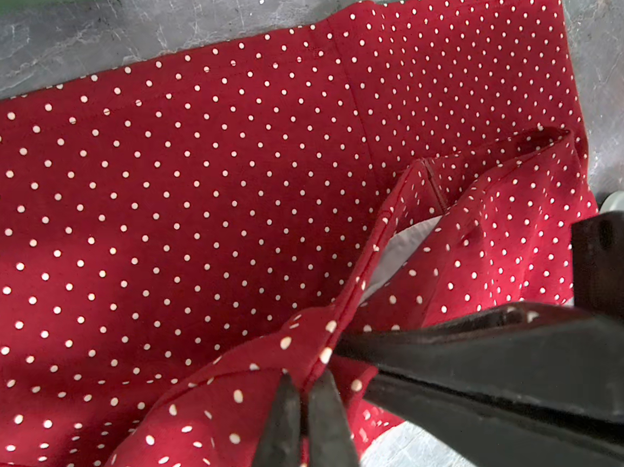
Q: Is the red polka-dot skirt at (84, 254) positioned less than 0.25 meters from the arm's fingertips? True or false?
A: true
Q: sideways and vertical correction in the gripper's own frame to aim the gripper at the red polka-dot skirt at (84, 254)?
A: 0.116 meters to the left / 0.026 meters down
